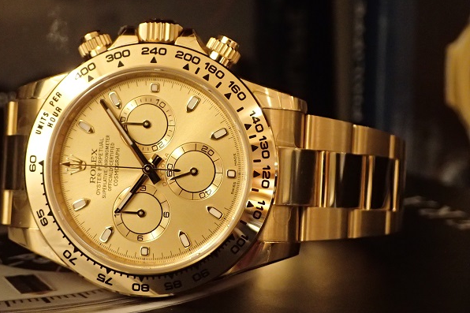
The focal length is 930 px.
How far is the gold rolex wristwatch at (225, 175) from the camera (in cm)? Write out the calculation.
Opposite edges: (2, 160), (404, 157)
Actual span ≈ 7.3 cm
Apparent span = √((404 - 2)² + (160 - 157)²) = 402 px
Distance = focal length × actual span / apparent span = 930 × 7.3 / 402 = 16.9 cm
